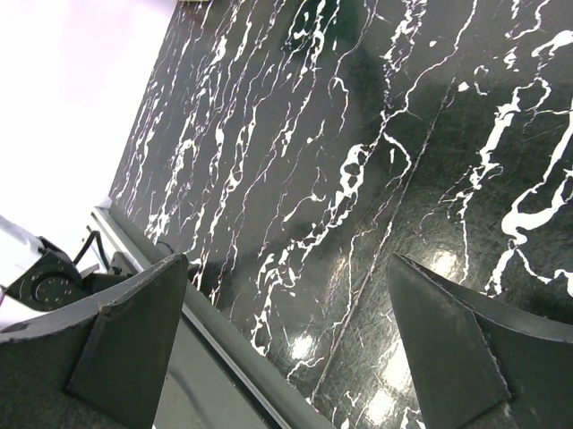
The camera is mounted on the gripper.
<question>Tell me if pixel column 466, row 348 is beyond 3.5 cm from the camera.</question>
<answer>yes</answer>
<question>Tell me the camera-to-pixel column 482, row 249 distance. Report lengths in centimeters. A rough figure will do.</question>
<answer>The z-distance from the camera to pixel column 482, row 249 is 21 cm.</answer>
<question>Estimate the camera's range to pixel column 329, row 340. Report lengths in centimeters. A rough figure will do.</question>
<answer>Pixel column 329, row 340 sits 27 cm from the camera.</answer>
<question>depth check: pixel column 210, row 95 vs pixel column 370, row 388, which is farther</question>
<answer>Given pixel column 210, row 95 and pixel column 370, row 388, the farther one from the lens is pixel column 210, row 95.</answer>
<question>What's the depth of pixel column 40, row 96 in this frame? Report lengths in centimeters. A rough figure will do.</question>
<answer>Pixel column 40, row 96 is at a depth of 60 cm.</answer>
